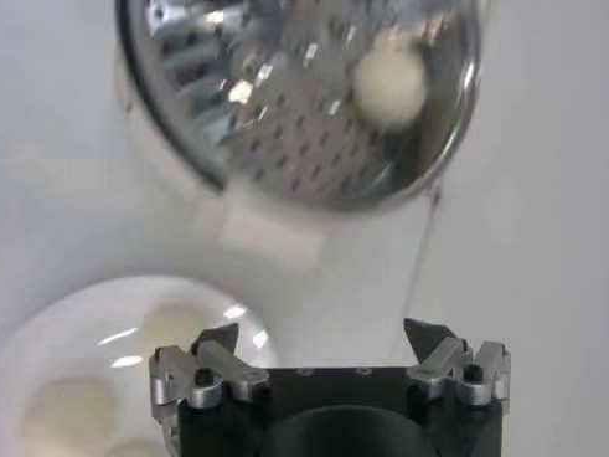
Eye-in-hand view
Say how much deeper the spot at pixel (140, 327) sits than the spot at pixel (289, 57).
7.1 cm
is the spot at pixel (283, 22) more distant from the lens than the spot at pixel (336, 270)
no
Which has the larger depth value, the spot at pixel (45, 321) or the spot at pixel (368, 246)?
the spot at pixel (368, 246)
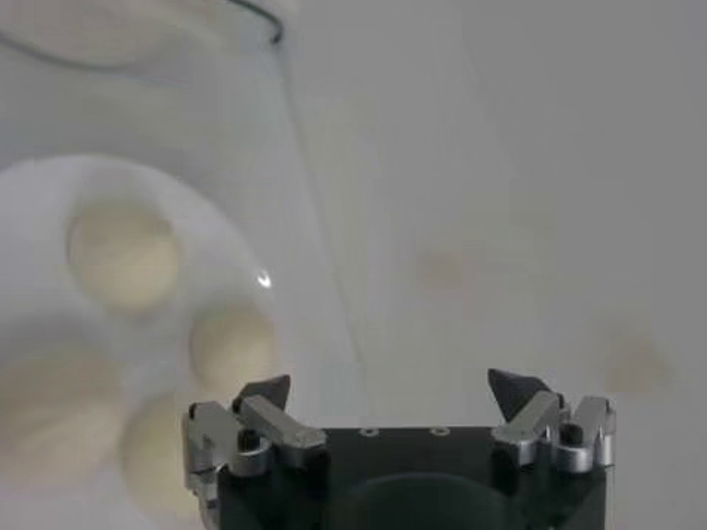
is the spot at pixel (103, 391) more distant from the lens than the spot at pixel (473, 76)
no
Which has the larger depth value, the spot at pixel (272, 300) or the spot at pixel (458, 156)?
the spot at pixel (458, 156)
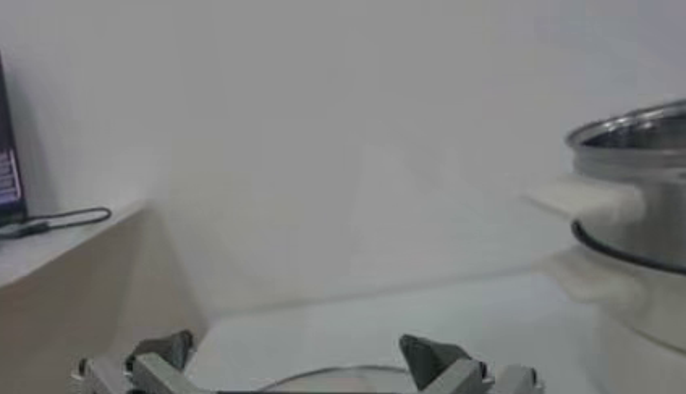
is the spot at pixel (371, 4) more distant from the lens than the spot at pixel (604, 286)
yes
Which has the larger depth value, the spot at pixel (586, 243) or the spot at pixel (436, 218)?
the spot at pixel (436, 218)
